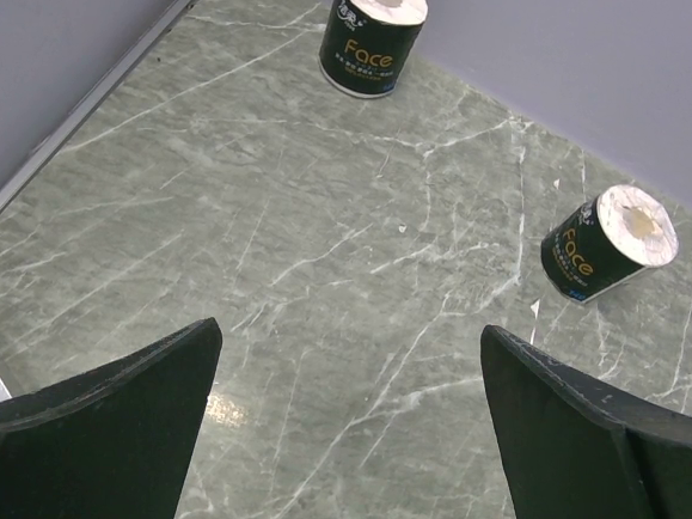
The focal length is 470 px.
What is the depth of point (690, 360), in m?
0.57
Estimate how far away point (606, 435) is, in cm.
7.0
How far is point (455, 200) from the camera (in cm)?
55.3
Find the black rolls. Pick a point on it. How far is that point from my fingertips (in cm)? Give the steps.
Where the fingertips would meet: pixel (347, 333), depth ≈ 14.9 cm
Black rolls: pixel (372, 36), depth ≈ 49.0 cm
Forward = object depth - fingertip depth = 49.0 - 14.9 = 34.1 cm
Right of the fingertips ≈ 1.2 cm
Down from the fingertips ≈ -27.2 cm
Total distance = √(forward² + right² + down²) = √(34.1² + 1.2² + (-27.2)²) = 43.6 cm
